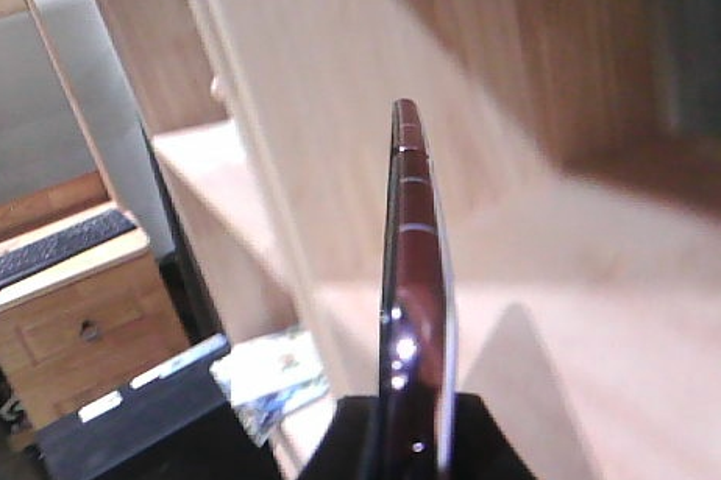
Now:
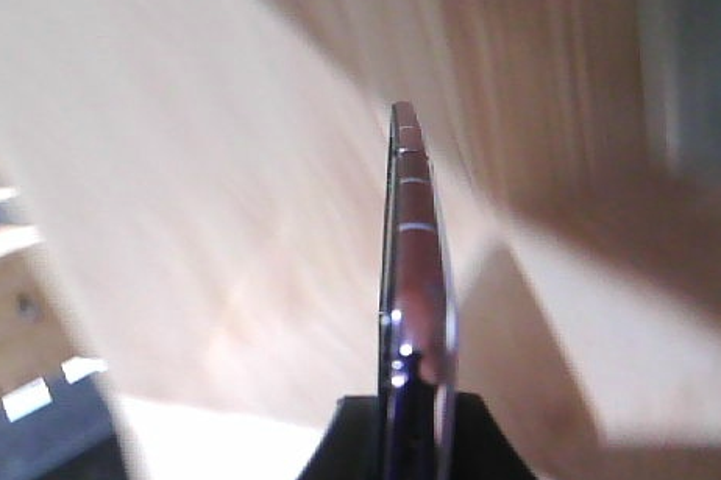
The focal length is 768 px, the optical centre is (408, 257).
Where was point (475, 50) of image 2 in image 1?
[538, 51]
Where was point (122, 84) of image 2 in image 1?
[325, 67]
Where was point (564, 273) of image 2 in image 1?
[605, 198]
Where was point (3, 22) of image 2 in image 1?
[263, 26]
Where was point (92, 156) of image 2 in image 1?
[305, 112]
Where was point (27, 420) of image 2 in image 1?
[99, 419]
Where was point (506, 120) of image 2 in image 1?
[559, 101]
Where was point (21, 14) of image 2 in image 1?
[273, 21]
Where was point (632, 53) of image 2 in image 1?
[645, 57]
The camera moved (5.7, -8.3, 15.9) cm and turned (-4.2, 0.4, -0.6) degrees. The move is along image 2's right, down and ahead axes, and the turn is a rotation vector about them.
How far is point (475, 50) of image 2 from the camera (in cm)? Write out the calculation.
Match in image 1: (538, 51)
Lens distortion: small
Without the rotation = (538, 51) rotated by (4.2, -0.4, 0.6) degrees = (538, -9)
Shift in x = 538 - 475 = 63 px
Pixels from centre = 538 - 408 = 130 px
Depth = (focal length * move right - pixels from centre * move ahead) / shift = (768 * 5.7 - 130 * 15.9) / 63 = (4377.6 - 2067) / 63 = 2310.6 / 63 = 36.7 cm
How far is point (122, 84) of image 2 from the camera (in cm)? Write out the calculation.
Match in image 1: (325, 67)
Lens distortion: small
Without the rotation = (325, 67) rotated by (4.2, -0.4, 0.6) degrees = (320, 5)
Shift in x = 320 - 122 = 198 px
Pixels from centre = 320 - 408 = -88 px
Depth = (focal length * move right - pixels from centre * move ahead) / shift = (768 * 5.7 - (-88) * 15.9) / 198 = (4377.6 - (-1399.2)) / 198 = 5776.8 / 198 = 29.2 cm
